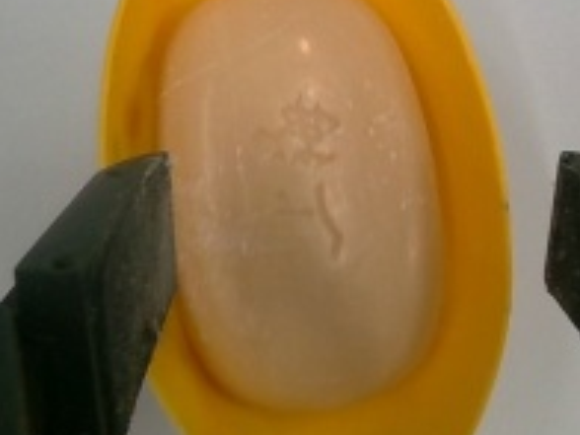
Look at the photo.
Question: What's the distance between the surface at (543,137) and the surface at (338,87)? Answer in a sentence.
Answer: I get 3.2 in.

Question: Along the viewing direction, how far away is the surface at (338,87)? Tell me briefly.
Answer: Maybe 4.8 in.

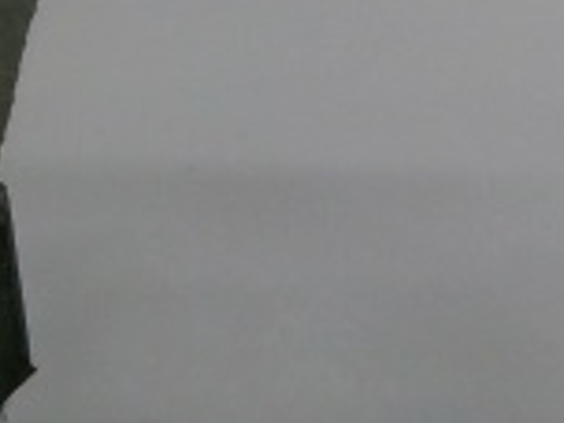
Question: What's the distance between the surface at (343,187) and the surface at (291,24)? Answer in a sentence.
Answer: I get 2.4 in.

Question: Along the viewing direction, how far away is the surface at (502,291)? Tell me briefly.
Answer: Maybe 7.5 in.

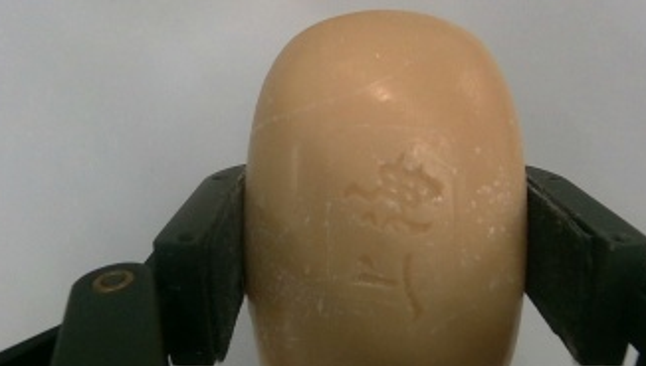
Question: What's the distance between the surface at (607,123) and the surface at (377,301)? Answer in a sentence.
Answer: I get 5.0 in.

Question: Along the viewing direction, how far away is the surface at (197,99)? Tell me briefly.
Answer: Maybe 6.3 in.

